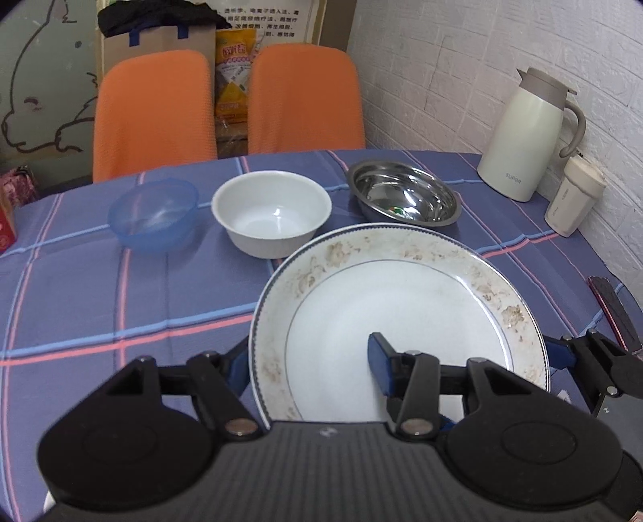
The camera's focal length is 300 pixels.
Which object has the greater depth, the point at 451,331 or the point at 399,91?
The point at 399,91.
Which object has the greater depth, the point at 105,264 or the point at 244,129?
The point at 244,129.
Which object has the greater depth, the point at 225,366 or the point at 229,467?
The point at 225,366.
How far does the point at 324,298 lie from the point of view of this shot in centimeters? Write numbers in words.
Seventeen centimetres.
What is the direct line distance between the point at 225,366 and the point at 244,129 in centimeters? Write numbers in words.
One hundred eight centimetres.
